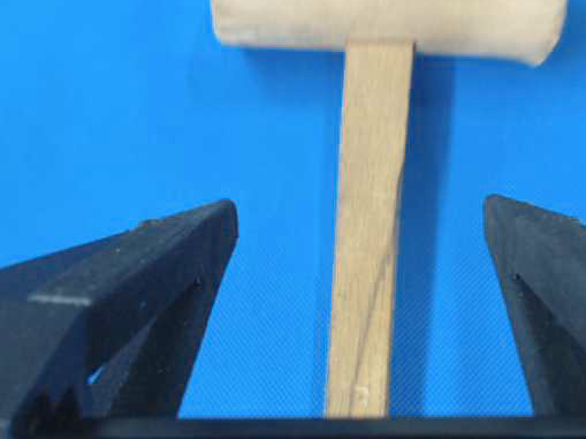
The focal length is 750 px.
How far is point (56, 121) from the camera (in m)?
0.27
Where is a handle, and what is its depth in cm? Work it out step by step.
Pixel: (368, 266)
Edge pixels: (336, 227), (396, 231)
Size in pixels = sqrt((396 - 336)^2 + (231 - 227)^2) = 60 px
True size ≈ 1.9 cm
Distance = focal length * true size / size in pixels = 750 * 1.9 / 60 = 23.8 cm
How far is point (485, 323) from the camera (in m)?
0.24
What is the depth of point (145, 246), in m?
0.11
